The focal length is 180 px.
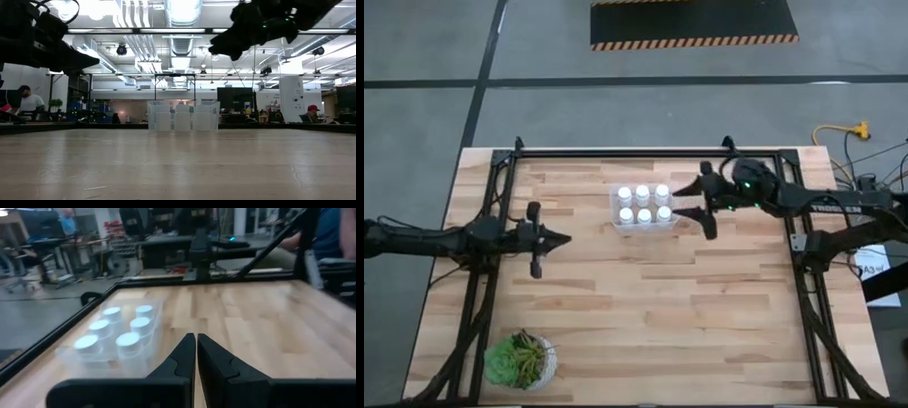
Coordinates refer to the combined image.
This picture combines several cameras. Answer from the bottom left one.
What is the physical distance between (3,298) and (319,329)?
387.5 centimetres

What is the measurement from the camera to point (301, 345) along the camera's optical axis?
33.2cm

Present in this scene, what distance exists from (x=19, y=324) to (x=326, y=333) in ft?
8.907

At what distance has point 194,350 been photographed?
82 millimetres

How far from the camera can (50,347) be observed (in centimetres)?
37.6

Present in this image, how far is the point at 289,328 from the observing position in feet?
1.252

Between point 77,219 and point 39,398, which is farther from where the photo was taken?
point 77,219

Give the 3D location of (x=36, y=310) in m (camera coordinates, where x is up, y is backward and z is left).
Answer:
(-0.025, -2.369, 1.896)

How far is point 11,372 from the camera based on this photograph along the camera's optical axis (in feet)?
1.009

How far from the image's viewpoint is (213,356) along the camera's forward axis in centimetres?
7.6

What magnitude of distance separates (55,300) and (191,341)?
3207 mm

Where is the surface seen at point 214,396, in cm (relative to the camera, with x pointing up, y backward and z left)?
(-3.4, -7.1, -1.4)

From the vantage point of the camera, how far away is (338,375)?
26.7 cm

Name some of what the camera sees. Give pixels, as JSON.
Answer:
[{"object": "basket", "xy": [66, 353]}]

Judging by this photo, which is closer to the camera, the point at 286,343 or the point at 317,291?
the point at 286,343

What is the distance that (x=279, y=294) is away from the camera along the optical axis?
0.538m

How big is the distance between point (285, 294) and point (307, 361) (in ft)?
0.957

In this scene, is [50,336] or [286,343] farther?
[50,336]
